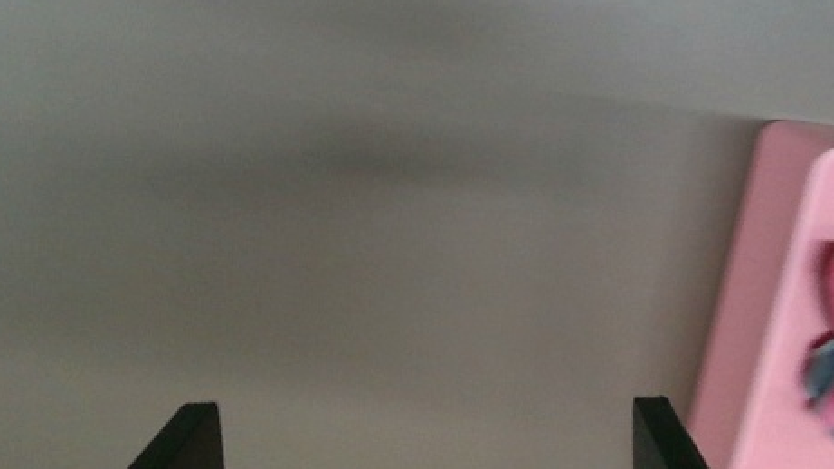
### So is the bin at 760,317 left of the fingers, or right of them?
Right.

